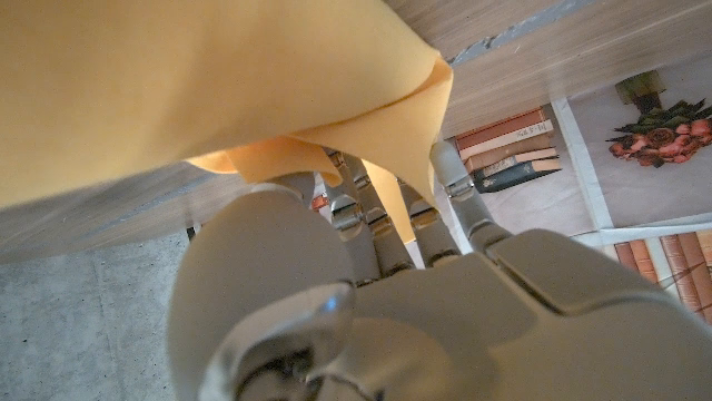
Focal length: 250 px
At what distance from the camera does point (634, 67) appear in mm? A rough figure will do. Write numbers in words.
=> two hundred fifty-nine millimetres
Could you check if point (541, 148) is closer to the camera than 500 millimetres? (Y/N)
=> Y
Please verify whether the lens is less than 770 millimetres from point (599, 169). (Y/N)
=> Y
